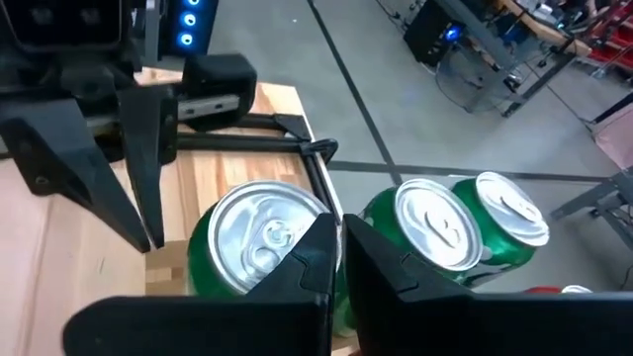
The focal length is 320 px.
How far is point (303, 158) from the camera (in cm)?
56.8
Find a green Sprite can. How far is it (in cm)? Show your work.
Location: (418, 214)
Edges: (386, 190), (478, 259)
Apparent span = √((478 - 386)² + (259 - 190)²) = 115 px
Real span ≈ 5.8 cm
Distance = focal length × real span / apparent span = 320 × 5.8 / 115 = 16.1 cm
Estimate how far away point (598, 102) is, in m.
4.49
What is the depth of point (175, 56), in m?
1.84
